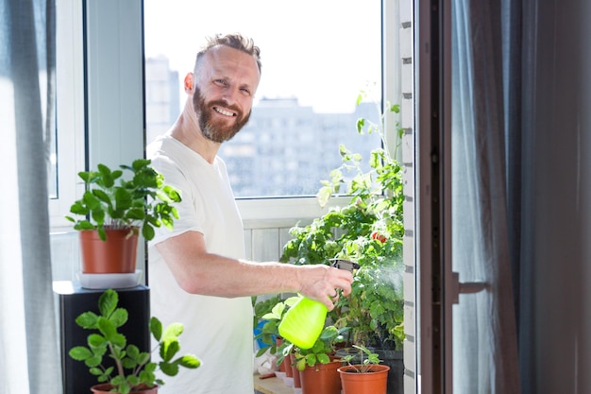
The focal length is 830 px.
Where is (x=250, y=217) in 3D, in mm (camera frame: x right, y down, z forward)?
(-168, 78, 3092)

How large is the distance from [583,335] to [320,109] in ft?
4.70

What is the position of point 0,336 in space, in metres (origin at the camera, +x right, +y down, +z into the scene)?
(-0.56, 0.26, 1.56)

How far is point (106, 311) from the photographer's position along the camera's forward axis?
1.44 m

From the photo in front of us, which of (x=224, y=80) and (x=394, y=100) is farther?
(x=394, y=100)

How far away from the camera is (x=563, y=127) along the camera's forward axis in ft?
6.85

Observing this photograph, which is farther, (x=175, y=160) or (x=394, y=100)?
(x=394, y=100)

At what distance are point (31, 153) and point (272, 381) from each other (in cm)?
168

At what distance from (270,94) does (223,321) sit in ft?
3.11

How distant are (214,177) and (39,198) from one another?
0.97 m

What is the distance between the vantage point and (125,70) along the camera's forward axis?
1717mm

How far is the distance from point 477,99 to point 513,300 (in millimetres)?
498

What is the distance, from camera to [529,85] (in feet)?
6.85

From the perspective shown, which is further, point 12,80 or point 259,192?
point 259,192

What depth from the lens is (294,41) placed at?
304 centimetres

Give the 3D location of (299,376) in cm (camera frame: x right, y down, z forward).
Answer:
(1, 62, 285)

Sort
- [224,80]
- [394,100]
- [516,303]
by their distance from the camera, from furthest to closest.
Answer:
[394,100], [224,80], [516,303]

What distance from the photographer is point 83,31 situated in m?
1.69

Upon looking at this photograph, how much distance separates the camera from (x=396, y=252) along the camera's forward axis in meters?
2.85

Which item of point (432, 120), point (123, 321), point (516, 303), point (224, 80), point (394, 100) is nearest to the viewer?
point (123, 321)

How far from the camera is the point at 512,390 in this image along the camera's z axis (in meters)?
1.98

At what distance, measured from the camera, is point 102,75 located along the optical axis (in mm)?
1692

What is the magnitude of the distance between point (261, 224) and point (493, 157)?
4.28 ft
